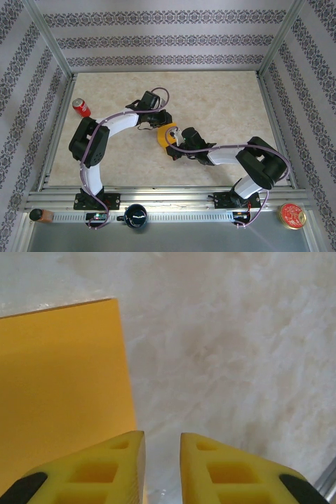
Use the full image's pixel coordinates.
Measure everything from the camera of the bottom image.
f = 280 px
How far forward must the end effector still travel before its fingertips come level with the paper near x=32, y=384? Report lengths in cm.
3.8
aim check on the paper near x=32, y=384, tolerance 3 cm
nope
